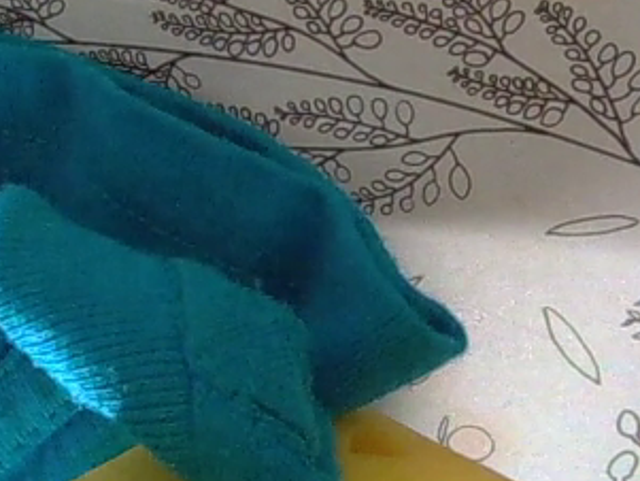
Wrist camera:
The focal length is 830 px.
**Question:** Any idea how far the point at <388, 141> is from the shirt near <3, 267>? In inches, please.
**Answer:** 2.1 in.

**Question:** I need to know: is the shirt near <3, 267> over 2.1 in from the camera? Yes or no?
**Answer:** Yes.

**Question:** Estimate depth: the point at <388, 141>. In inches, please.
**Answer:** 4.2 in.

**Question:** What's the straight distance from the point at <500, 198> over to the point at <137, 235>? In inches, please.
**Answer:** 1.8 in.

**Question:** Tell me the distance from the viewpoint to the point at <500, 198>. In inches, please.
**Answer:** 4.3 in.

**Question:** Depth to the point at <337, 35>, please. In inches, please.
**Answer:** 4.0 in.

